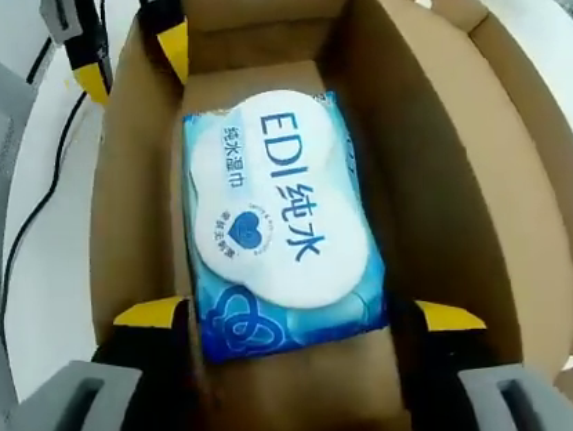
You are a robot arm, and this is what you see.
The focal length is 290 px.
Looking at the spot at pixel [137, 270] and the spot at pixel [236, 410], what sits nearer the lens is the spot at pixel [137, 270].
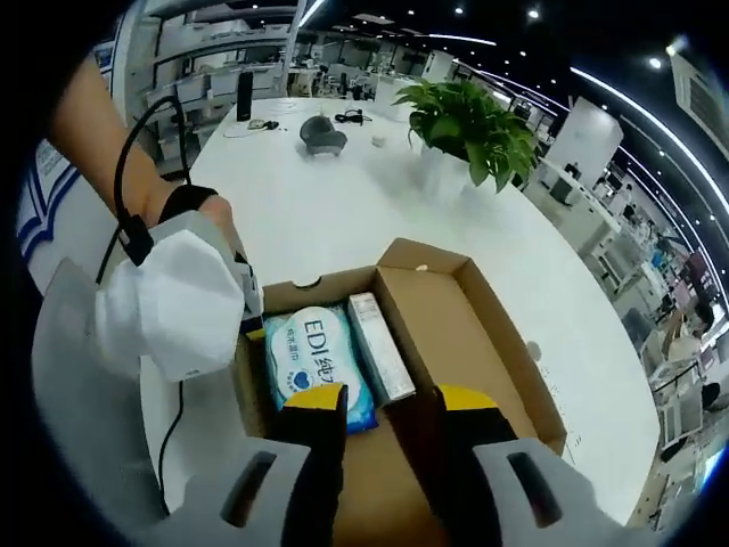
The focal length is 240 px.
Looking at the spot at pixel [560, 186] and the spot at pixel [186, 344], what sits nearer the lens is the spot at pixel [186, 344].
